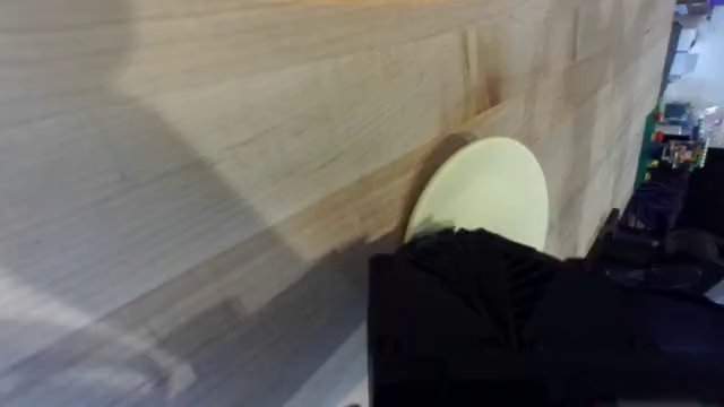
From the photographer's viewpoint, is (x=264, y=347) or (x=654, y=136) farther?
(x=654, y=136)

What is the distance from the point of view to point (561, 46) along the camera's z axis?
324mm

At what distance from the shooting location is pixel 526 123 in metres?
0.29

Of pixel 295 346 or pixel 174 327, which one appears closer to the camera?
pixel 174 327

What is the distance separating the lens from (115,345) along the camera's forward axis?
100mm

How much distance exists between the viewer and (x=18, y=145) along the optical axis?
7.9cm

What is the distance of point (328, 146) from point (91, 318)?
8.5 centimetres

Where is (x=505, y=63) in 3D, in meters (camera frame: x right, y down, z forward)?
(0.088, -0.086, 0.248)

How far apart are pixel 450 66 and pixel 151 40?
0.14 meters

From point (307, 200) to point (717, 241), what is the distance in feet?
2.22

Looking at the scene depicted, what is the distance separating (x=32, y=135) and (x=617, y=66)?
597 millimetres

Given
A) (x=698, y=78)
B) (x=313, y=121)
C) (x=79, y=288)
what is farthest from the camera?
(x=698, y=78)

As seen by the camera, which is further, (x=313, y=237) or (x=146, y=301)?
(x=313, y=237)

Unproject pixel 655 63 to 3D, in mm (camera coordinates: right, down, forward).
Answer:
(563, -273, 780)

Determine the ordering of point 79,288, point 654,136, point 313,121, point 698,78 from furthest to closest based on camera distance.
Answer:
point 698,78 → point 654,136 → point 313,121 → point 79,288

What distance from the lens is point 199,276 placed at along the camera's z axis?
114 mm

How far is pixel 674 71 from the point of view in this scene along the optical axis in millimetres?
2090

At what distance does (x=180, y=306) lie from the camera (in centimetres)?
11.2

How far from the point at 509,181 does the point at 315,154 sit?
115 mm

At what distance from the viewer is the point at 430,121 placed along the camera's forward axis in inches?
7.64

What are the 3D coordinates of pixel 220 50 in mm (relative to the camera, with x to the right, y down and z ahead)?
(-36, -41, 107)

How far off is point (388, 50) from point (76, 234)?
0.12 metres

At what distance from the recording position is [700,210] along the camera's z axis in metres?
2.04
